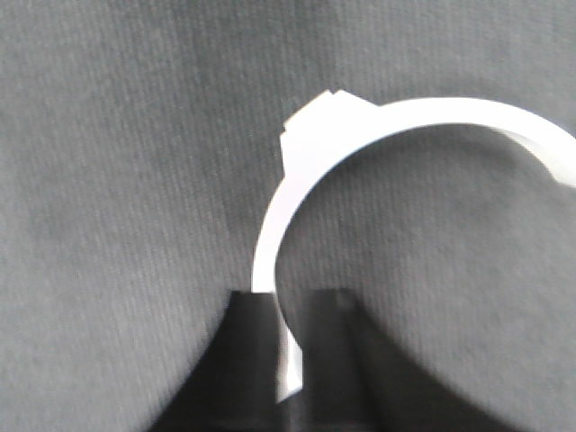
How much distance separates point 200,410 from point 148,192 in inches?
4.06

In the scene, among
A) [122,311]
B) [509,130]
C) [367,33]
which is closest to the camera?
[509,130]

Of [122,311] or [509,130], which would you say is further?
[122,311]

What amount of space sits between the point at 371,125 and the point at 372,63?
0.037 metres

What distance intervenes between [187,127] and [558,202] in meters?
0.129

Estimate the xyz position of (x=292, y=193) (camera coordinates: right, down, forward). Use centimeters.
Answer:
(0.2, -0.2, 11.8)

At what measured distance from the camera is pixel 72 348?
0.172 metres

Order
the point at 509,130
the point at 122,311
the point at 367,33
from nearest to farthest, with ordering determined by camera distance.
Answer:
the point at 509,130 → the point at 367,33 → the point at 122,311

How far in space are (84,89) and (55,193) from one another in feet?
0.126

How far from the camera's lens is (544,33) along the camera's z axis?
0.139 metres

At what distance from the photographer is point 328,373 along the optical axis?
0.080 m

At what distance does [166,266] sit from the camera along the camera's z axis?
16.3 centimetres

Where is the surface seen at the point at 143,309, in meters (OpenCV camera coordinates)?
(-0.054, 0.040, 0.167)

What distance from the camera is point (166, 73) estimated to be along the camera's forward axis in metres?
0.147

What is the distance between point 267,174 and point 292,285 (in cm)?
4.2

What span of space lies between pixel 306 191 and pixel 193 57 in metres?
0.064

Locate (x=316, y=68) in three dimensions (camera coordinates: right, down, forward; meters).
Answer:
(0.010, -0.043, 0.145)

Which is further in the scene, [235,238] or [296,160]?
[235,238]

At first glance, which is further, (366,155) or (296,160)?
(366,155)

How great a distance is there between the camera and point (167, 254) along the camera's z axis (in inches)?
6.37

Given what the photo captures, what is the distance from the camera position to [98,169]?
156 mm

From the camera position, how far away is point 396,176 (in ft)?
0.499

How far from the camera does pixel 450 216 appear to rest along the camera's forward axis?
0.507 ft
